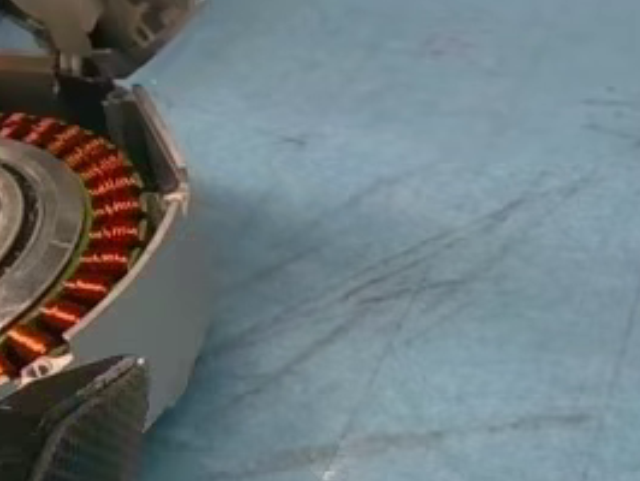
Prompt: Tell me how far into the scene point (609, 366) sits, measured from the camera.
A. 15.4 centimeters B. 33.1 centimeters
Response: A

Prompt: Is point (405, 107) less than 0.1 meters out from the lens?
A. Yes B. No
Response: B

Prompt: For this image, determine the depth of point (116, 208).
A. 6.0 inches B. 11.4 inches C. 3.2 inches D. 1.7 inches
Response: A

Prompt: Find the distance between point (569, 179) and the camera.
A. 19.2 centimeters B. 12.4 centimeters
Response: A

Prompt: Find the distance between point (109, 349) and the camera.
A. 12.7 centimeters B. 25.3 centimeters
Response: A

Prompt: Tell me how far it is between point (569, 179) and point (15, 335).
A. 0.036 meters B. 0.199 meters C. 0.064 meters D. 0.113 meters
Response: D

